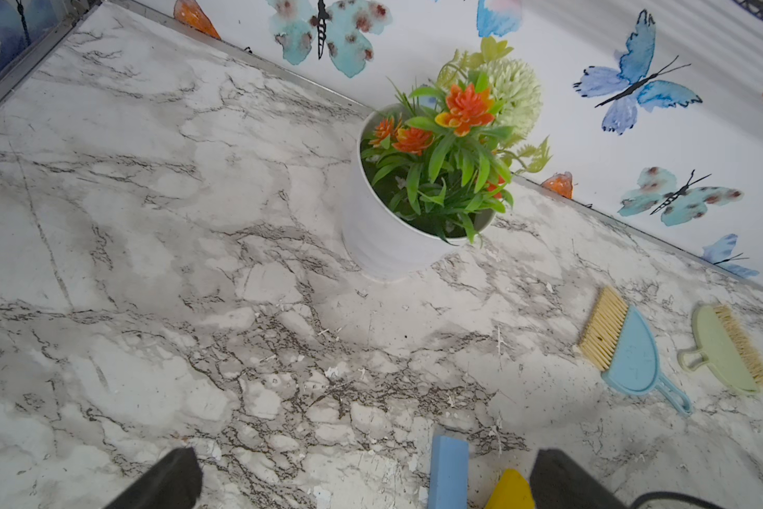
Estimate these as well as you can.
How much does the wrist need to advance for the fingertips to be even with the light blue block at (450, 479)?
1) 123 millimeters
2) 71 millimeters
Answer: 1) 123 millimeters
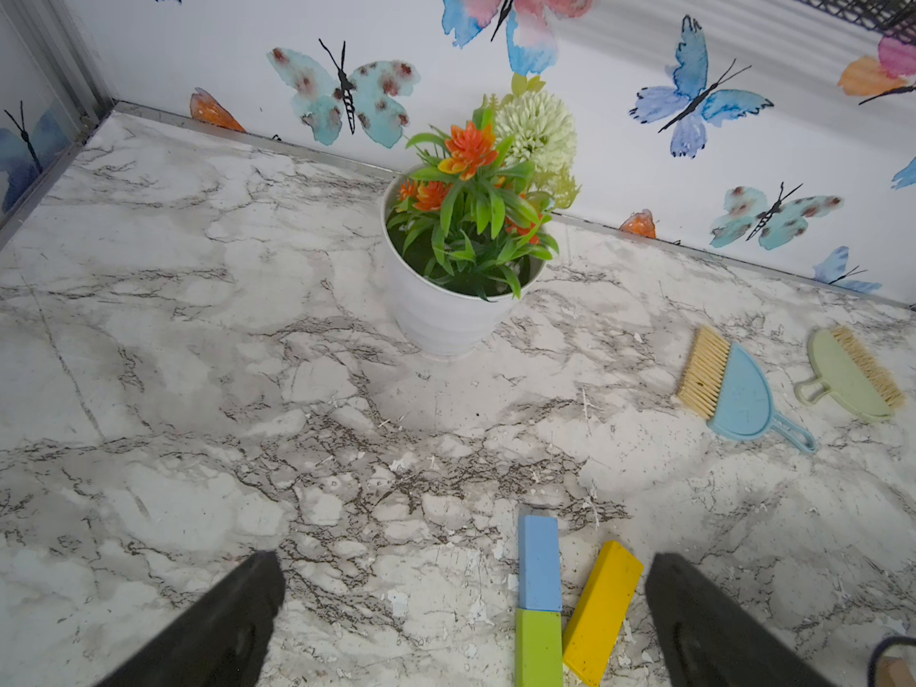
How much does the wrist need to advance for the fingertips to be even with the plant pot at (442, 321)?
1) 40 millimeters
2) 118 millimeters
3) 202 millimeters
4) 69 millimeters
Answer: 3) 202 millimeters
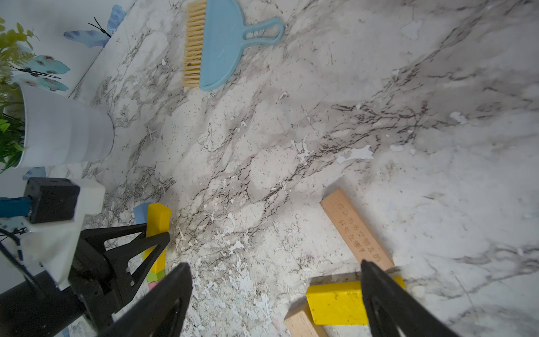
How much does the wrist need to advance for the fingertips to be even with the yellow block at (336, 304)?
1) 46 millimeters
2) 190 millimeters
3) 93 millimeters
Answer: 1) 46 millimeters
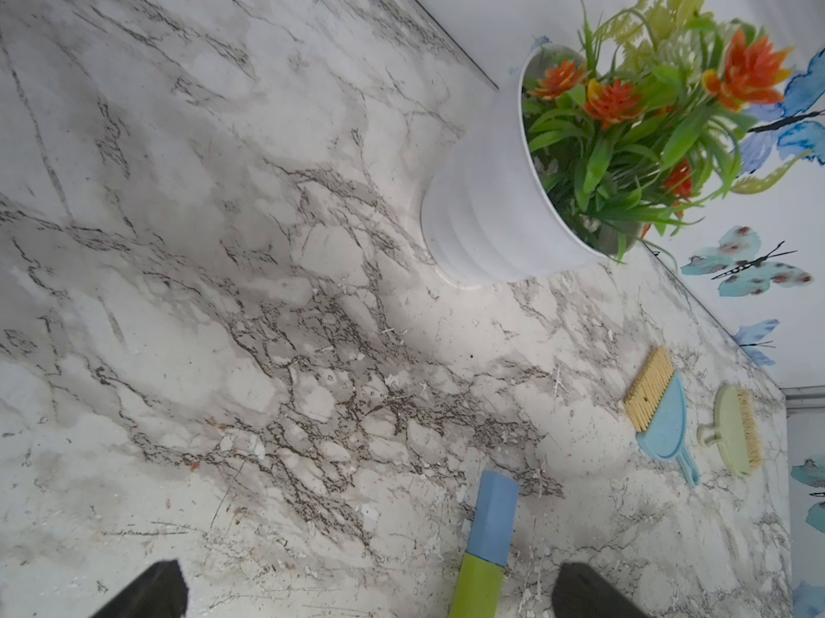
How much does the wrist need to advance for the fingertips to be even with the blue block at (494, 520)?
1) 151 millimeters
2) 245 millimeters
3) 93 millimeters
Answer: 1) 151 millimeters
